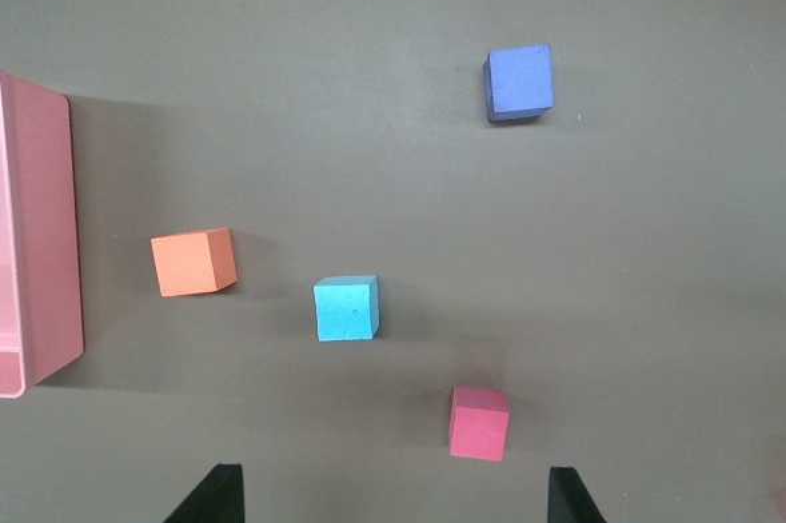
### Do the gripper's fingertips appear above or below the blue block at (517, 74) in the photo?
The gripper's fingertips appear below the blue block at (517, 74) in the photo.

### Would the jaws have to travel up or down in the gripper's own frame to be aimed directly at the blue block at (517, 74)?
For pointing at the blue block at (517, 74), the required vertical shift in the gripper's own frame is up.

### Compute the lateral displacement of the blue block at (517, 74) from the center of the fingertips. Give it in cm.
Roughly 9.3 cm to the right for the blue block at (517, 74).

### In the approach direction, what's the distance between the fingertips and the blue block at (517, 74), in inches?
It's 14.1 in.

